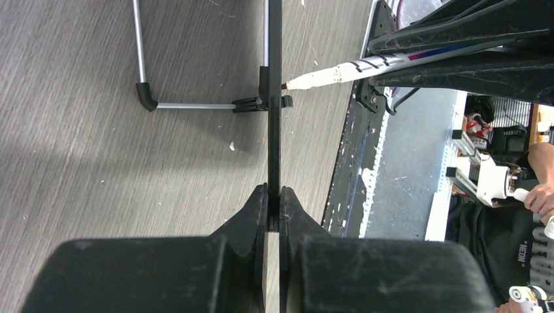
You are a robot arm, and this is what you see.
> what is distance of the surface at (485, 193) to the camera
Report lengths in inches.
37.6 inches
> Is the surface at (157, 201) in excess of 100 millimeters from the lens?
Yes
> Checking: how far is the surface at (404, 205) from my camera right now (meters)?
0.624 meters
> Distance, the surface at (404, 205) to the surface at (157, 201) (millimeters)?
538 millimeters
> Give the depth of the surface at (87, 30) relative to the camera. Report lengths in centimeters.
22.0 centimeters
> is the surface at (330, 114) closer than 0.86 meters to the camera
Yes
